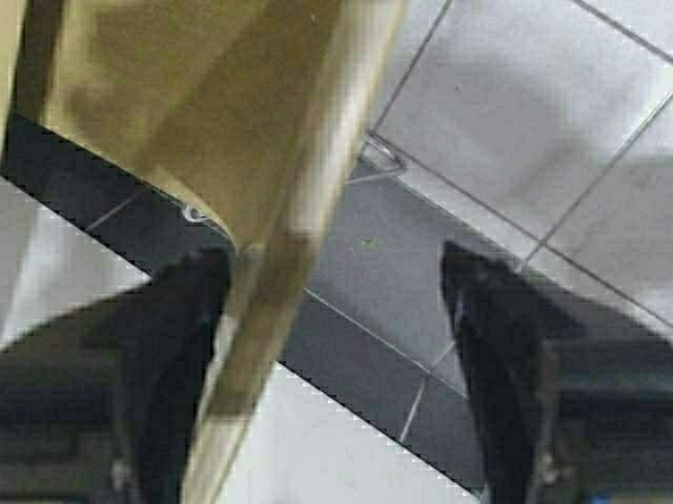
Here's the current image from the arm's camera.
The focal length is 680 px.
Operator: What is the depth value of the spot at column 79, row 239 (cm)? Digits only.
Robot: 94.5
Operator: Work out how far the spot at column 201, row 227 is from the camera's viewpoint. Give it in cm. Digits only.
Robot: 106.5
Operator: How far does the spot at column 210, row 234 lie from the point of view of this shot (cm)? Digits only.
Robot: 105.5
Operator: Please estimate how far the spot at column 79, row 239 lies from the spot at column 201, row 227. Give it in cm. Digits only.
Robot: 18.7
